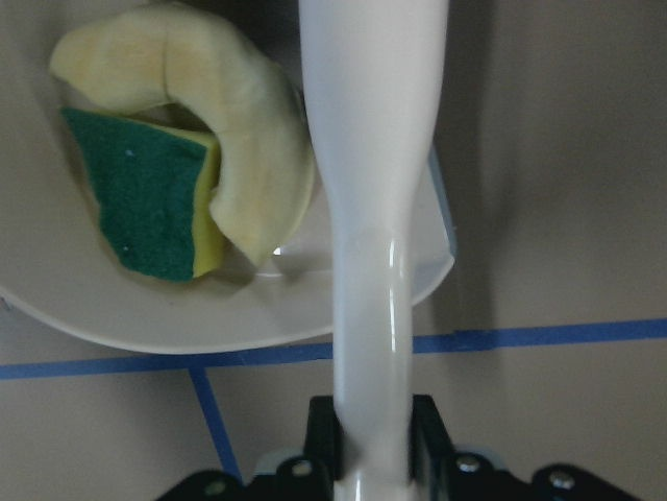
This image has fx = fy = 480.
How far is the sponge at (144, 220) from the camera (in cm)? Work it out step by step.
Physical size ≈ 6.6 cm
Edge pixels: (140, 120), (147, 276)
Apparent size = √((147 - 140)² + (276 - 120)²) = 156 px
Depth = focal length × physical size / apparent size = 480 × 6.6 / 156 = 20.3 cm
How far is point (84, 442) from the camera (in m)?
0.30
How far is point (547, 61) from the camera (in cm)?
17.8
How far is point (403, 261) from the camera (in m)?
0.14
